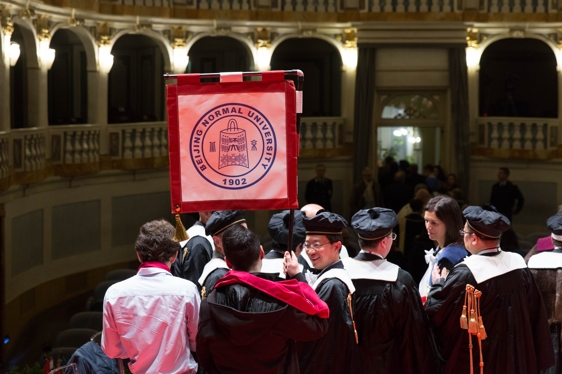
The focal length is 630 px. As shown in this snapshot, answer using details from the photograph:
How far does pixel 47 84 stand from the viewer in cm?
1209

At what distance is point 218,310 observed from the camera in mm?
2807

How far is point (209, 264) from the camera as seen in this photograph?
12.8ft

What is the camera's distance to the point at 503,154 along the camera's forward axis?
12.6 meters

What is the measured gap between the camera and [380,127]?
1417 cm

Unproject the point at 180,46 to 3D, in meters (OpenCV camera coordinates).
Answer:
(-1.85, -2.59, 11.52)

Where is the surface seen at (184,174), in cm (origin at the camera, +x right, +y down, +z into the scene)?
(-50, -6, 326)

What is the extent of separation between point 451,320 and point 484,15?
10.3 metres

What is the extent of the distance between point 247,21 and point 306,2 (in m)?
1.36

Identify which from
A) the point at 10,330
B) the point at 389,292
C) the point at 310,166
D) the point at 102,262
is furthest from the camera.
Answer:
the point at 310,166

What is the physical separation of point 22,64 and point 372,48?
6.69 m

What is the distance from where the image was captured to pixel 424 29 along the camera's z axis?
12.4 metres

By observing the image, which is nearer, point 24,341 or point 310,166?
point 24,341

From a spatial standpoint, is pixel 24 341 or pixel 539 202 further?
pixel 539 202

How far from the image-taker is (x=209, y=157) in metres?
3.25

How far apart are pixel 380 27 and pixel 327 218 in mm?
9719

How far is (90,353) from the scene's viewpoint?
3607 mm

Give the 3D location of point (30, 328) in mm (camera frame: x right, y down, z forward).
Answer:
(-3616, 2055, 9078)

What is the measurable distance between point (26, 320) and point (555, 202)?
9897 millimetres

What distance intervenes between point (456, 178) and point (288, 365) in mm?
9077

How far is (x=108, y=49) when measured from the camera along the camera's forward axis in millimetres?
10641

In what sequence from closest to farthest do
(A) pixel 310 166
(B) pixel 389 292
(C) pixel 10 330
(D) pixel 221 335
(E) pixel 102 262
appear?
(D) pixel 221 335, (B) pixel 389 292, (C) pixel 10 330, (E) pixel 102 262, (A) pixel 310 166
